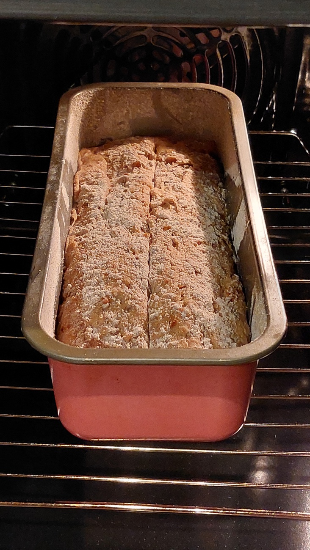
distant one of the baked bread loaf located at (150, 251), the loaf pan located at (154, 372): the baked bread loaf
the loaf pan located at (154, 372) est. width: 140 millimeters
object width the baked bread loaf located at (150, 251): 107 millimeters
